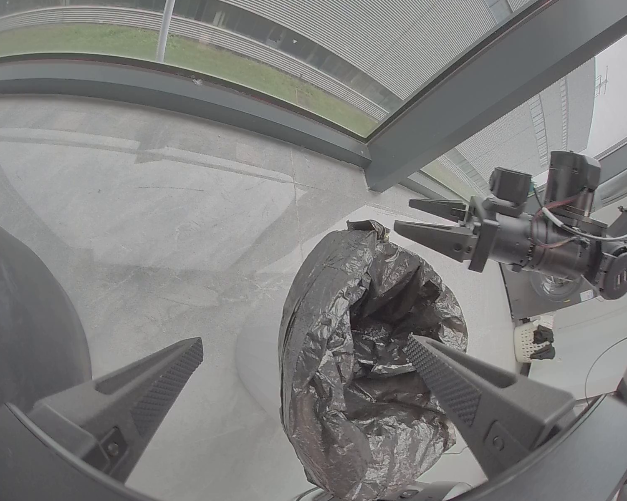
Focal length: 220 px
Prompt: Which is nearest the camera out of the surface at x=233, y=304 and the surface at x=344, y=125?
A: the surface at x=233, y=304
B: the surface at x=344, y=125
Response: A

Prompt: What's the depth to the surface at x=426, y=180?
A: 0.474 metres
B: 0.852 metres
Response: B

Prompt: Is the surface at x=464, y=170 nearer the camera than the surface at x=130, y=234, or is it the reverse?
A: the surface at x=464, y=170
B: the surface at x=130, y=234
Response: B

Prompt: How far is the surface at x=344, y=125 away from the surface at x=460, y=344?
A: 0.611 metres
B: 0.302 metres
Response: A

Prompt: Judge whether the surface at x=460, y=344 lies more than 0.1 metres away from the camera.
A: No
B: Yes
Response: B

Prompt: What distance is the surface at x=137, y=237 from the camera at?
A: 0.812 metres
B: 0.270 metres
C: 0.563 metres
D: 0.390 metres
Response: B

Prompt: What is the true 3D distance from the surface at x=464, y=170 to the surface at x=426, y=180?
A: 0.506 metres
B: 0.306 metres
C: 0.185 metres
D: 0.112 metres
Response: B

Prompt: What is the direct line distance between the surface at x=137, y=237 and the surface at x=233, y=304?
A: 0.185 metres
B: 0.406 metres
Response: A

